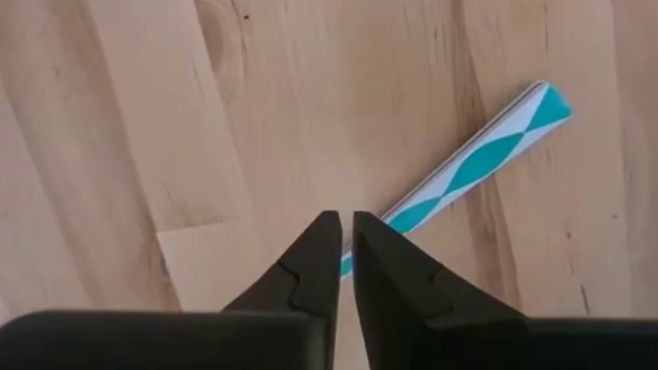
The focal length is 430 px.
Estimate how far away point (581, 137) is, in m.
0.15
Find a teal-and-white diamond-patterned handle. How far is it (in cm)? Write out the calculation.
Position in the image: (538, 112)
Endpoints: (463, 146), (486, 176)
Size in pixels = sqrt((486 - 463)^2 + (176 - 146)^2) = 38 px
Physical size: about 1.3 cm
Depth = focal length * physical size / size in pixels = 430 * 1.3 / 38 = 14.7 cm
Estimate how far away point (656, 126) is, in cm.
14.6
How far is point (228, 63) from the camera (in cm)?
16.1
